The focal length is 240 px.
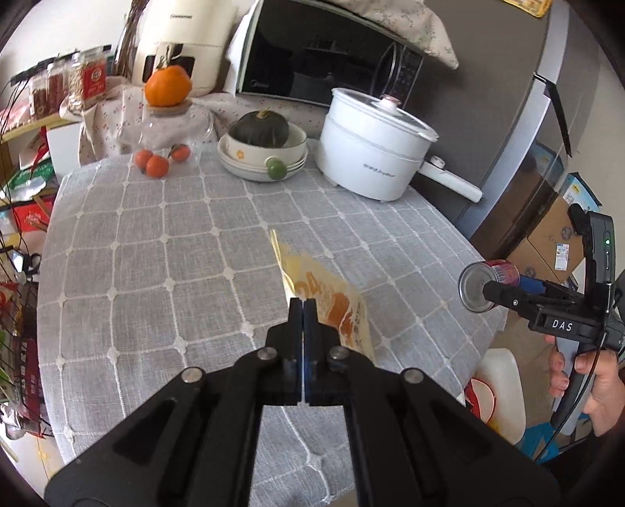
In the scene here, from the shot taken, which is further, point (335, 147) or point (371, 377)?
point (335, 147)

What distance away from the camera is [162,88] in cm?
25.1

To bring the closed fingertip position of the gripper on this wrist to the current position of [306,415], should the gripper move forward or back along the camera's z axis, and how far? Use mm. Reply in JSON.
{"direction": "forward", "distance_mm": 45}

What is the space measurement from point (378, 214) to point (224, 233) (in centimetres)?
28.8

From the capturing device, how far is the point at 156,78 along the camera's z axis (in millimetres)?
242

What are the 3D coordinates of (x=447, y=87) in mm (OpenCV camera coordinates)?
(472, -516, 547)

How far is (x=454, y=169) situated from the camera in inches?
23.87

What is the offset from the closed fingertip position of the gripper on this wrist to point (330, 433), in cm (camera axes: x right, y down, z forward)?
(2.5, 13.3, 3.6)

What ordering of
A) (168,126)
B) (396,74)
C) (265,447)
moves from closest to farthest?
1. (265,447)
2. (168,126)
3. (396,74)

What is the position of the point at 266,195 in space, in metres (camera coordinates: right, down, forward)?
(-0.059, -0.084, 0.391)

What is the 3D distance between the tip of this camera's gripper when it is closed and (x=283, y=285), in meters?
0.147

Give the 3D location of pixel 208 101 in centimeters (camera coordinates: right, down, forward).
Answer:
(-21.6, -33.4, 44.8)

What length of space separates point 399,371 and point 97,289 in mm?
349

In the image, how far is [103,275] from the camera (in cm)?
20.2

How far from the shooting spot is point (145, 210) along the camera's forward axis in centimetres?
29.2

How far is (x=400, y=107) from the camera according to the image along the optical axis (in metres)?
0.548

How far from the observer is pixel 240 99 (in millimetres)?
479

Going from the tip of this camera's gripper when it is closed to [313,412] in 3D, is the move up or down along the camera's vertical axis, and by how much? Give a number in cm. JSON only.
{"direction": "down", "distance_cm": 11.5}

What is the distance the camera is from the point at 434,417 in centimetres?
4.5

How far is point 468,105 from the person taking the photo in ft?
1.636

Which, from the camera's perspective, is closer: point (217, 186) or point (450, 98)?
point (217, 186)

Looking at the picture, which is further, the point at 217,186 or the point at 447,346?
the point at 217,186

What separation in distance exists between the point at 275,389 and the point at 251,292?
19.7cm

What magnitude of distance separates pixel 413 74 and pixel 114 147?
2.547 feet

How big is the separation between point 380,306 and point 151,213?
338 millimetres

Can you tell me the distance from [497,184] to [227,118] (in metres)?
0.713

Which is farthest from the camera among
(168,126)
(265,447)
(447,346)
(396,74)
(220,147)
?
(396,74)
